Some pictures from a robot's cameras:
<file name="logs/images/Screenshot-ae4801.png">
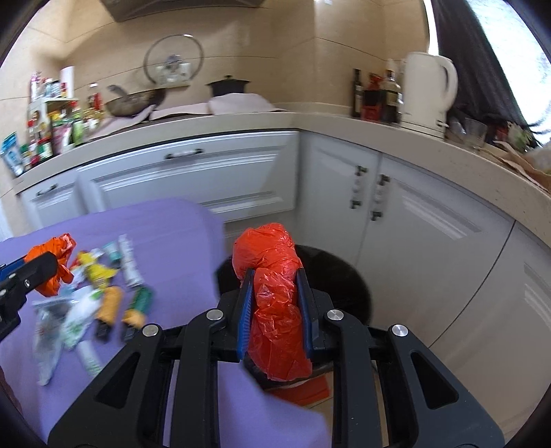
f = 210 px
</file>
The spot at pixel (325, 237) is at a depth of 73.9 centimetres.
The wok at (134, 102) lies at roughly 59.4 centimetres from the camera.
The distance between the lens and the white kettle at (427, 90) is 39.4 centimetres.
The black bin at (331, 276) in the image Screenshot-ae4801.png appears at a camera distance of 40.3 centimetres.
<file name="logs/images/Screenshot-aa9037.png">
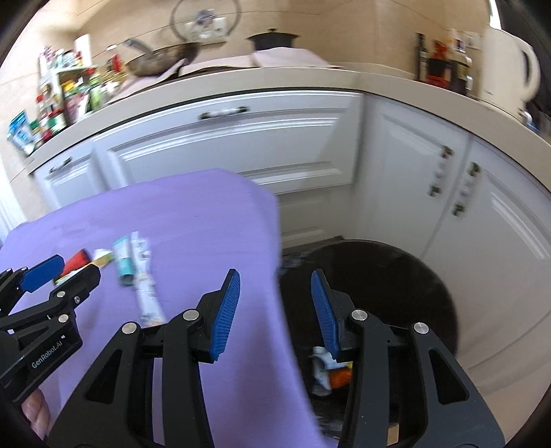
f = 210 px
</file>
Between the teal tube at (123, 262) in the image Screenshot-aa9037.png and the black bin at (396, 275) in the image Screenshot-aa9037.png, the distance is 37.7 centimetres.
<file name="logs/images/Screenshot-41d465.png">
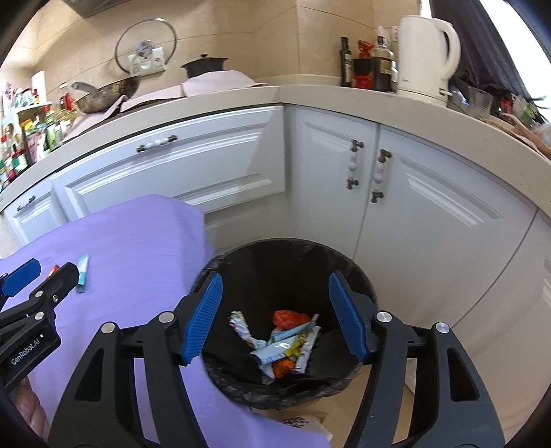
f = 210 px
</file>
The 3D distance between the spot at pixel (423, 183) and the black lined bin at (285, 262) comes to 29.3 centimetres.
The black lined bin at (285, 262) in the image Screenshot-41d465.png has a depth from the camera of 38.2 centimetres.
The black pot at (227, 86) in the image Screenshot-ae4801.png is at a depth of 77.0 centimetres.
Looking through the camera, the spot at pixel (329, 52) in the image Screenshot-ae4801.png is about 67.4 centimetres away.
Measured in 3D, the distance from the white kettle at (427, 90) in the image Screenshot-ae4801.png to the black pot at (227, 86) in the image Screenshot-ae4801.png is 77.0 centimetres.
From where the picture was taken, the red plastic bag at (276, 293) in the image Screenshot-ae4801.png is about 9.9 centimetres away.
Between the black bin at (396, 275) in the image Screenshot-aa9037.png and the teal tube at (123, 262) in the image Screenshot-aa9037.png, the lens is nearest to the teal tube.
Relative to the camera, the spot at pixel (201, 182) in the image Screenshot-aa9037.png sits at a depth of 32.0 centimetres.
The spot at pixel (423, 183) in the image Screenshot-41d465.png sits 31.0 centimetres from the camera.
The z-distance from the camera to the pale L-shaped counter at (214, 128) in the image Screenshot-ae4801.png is 60.7 centimetres.
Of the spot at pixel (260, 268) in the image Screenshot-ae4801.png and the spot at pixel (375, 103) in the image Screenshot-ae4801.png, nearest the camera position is the spot at pixel (260, 268) in the image Screenshot-ae4801.png.
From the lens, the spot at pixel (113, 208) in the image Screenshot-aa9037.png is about 28.0 centimetres away.
